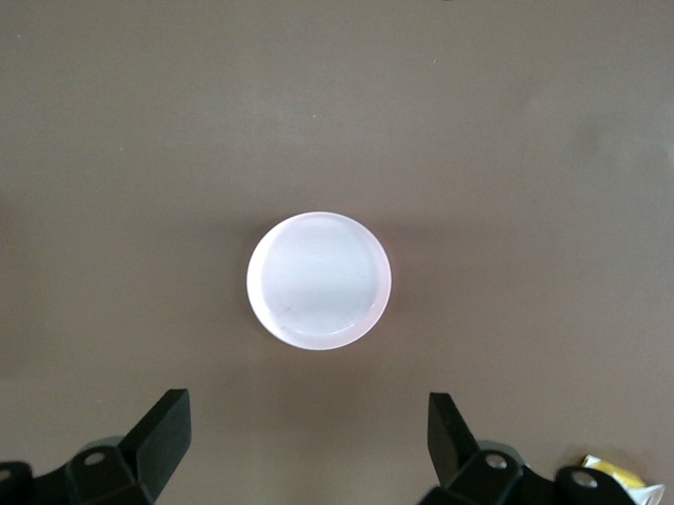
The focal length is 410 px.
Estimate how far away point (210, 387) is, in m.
0.57
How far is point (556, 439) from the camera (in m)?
0.61
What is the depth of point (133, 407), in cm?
56.8
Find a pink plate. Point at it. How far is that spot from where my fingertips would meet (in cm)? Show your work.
Where the fingertips would meet: at (312, 402), depth ≈ 16.4 cm
Pink plate: at (318, 280), depth ≈ 53.8 cm
Forward = object depth - fingertip depth = 53.8 - 16.4 = 37.4 cm
Right of the fingertips ≈ -1.7 cm
Down from the fingertips ≈ -2.5 cm
Straight-line distance = √(forward² + right² + down²) = √(37.4² + (-1.7)² + (-2.5)²) = 37.5 cm
